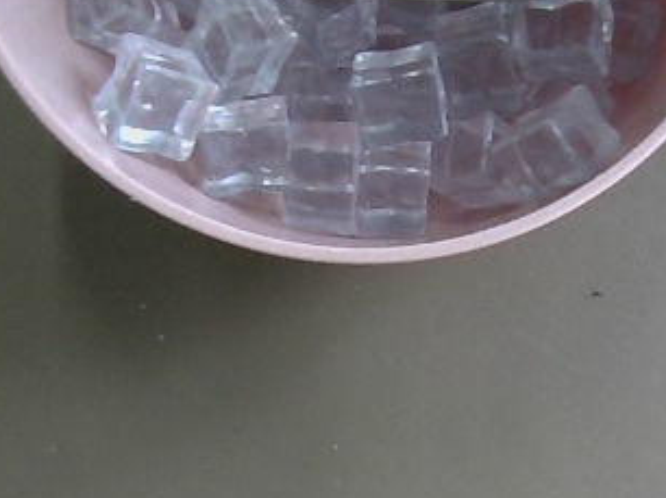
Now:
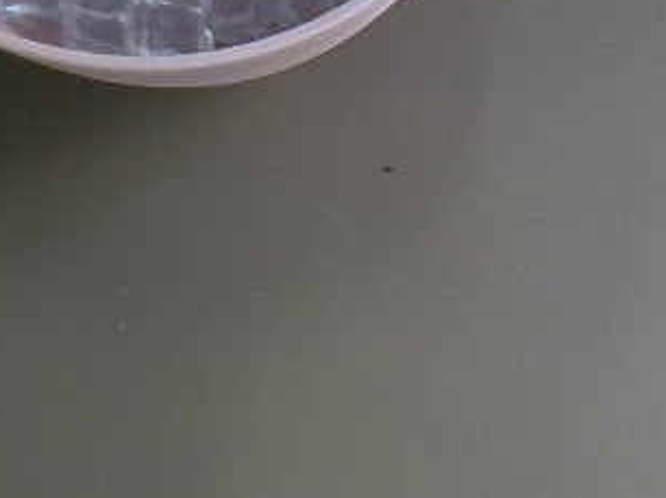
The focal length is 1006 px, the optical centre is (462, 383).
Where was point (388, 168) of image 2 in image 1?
[597, 293]
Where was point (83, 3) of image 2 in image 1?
[298, 171]
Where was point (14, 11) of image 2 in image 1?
[229, 185]
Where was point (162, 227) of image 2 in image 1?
[370, 377]
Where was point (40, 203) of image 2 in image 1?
[244, 364]
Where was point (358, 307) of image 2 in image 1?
[578, 442]
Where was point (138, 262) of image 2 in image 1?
[348, 415]
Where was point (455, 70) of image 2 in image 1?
[658, 184]
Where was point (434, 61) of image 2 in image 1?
[634, 177]
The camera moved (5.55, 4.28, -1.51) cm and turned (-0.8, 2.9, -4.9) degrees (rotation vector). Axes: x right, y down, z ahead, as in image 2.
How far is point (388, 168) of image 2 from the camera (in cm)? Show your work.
Same point in image 1: (597, 293)
Lens distortion: small
Corrected for the turn = (597, 293) rotated by (0.8, -2.9, 4.9) degrees = (553, 289)
Disparity in x = 553 - 388 = 165 px
Pixels from centre = 553 - 462 = 91 px
Depth = (focal length * move right - pixels from centre * move ahead) / disparity = (1006 * 5.55 - 91 * (-1.51)) / 165 = (5583.3 - (-137.41)) / 165 = 5720.71 / 165 = 34.7 cm
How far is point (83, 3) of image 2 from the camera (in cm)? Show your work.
Same point in image 1: (298, 171)
Lens distortion: small
Corrected for the turn = (298, 171) rotated by (0.8, -2.9, 4.9) degrees = (264, 139)
Disparity in x = 264 - 83 = 181 px
Pixels from centre = 264 - 462 = -198 px
Depth = (focal length * move right - pixels from centre * move ahead) / disparity = (1006 * 5.55 - (-198) * (-1.51)) / 181 = (5583.3 - 298.98) / 181 = 5284.32 / 181 = 29.2 cm
